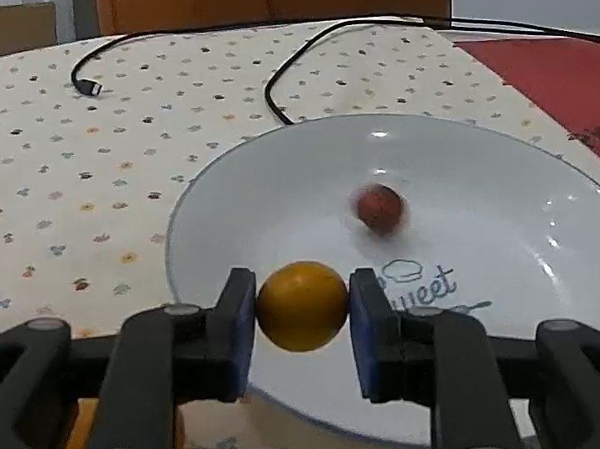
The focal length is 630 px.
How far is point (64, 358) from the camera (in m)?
0.087
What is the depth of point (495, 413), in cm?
7.0
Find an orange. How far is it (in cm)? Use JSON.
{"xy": [305, 300], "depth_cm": 13.6}
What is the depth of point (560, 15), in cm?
112.2
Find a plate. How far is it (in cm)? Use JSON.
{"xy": [510, 235], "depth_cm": 29.5}
